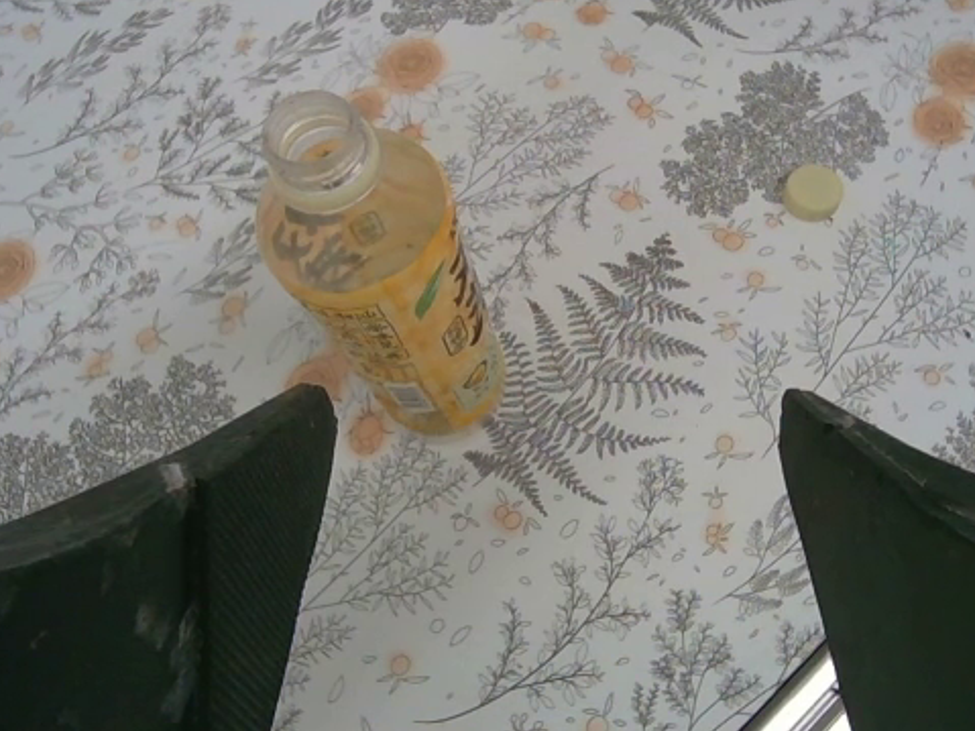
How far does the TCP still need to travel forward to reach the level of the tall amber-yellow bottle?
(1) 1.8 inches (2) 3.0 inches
(2) 3.0 inches
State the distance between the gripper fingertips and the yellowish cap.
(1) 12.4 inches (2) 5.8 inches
(1) 12.4 inches
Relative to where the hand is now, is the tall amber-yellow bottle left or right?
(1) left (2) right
(1) left
